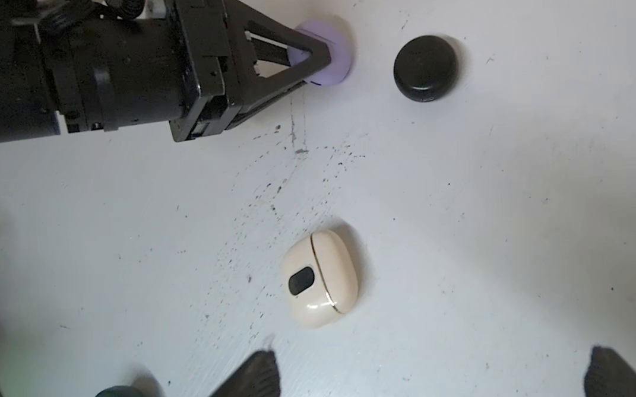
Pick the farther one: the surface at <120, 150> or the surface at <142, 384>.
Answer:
The surface at <120, 150>.
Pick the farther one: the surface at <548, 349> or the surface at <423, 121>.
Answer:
The surface at <423, 121>.
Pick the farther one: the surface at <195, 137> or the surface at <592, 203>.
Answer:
The surface at <195, 137>.
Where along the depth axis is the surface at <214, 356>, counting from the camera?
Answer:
317mm.
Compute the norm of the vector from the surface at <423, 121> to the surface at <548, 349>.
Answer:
160mm.
